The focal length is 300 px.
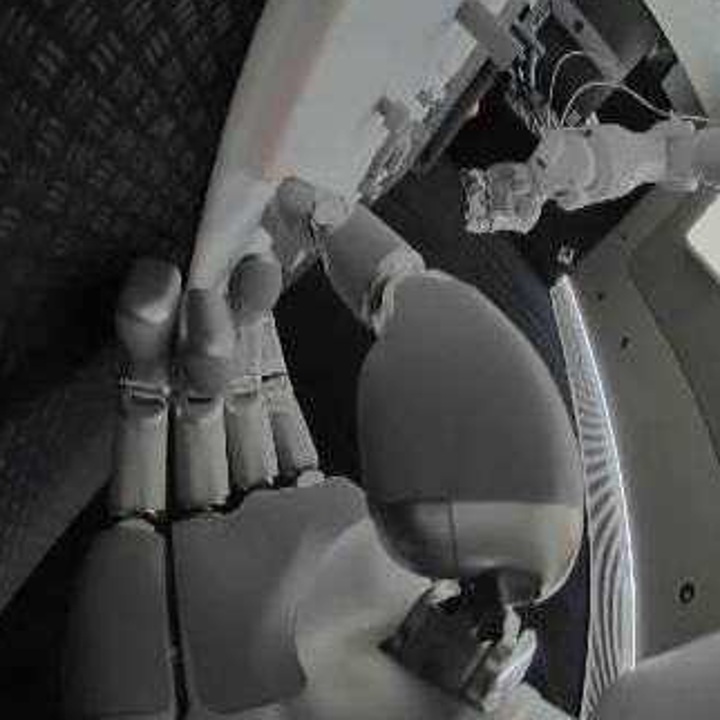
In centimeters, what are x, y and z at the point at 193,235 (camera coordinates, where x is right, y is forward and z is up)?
(-6.5, 10.2, 3.8)

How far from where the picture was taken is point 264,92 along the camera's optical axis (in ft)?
0.213

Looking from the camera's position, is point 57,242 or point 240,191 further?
point 240,191

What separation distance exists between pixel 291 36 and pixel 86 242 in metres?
0.068

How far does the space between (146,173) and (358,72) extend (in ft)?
0.235

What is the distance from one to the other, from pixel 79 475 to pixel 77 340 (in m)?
0.102

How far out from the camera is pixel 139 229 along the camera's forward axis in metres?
0.071

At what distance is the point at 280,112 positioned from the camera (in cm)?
6.8

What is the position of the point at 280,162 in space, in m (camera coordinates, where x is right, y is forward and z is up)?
(-0.024, 0.082, 0.049)

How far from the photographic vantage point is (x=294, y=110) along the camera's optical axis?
68 millimetres

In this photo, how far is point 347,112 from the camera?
9.8cm

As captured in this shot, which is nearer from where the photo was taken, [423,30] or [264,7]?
[264,7]

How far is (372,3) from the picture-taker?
0.184 feet

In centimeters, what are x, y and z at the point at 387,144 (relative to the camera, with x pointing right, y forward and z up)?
(2.9, 24.9, 15.8)

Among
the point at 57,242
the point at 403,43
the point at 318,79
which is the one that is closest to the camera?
the point at 57,242

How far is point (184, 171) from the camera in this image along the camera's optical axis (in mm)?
73

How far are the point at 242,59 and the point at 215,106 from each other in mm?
13

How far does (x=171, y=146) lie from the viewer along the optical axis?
2.41 inches

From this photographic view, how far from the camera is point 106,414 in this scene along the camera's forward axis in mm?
118

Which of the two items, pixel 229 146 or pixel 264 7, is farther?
pixel 229 146

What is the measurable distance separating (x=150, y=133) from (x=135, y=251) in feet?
0.116

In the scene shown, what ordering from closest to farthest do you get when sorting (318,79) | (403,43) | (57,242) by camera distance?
(57,242), (318,79), (403,43)

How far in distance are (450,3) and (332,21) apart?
0.305 feet
